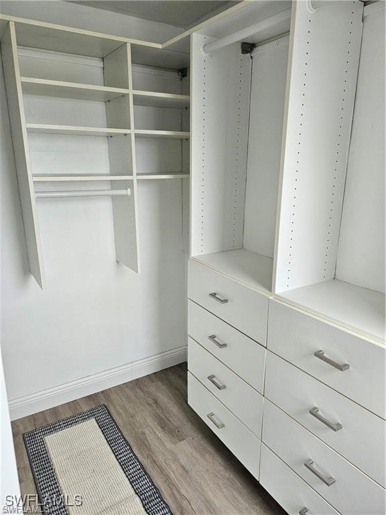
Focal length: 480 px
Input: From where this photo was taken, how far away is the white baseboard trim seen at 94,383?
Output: Roughly 316.7 centimetres from the viewpoint.
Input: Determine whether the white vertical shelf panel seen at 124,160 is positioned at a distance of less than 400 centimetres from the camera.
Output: yes
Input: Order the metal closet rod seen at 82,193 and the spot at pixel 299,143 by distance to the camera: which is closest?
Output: The spot at pixel 299,143 is closer to the camera.
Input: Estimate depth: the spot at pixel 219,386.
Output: About 252.9 centimetres.
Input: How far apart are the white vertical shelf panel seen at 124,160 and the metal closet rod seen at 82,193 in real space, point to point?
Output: Around 31.4 centimetres.
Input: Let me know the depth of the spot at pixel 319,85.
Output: 198.6 centimetres or so.
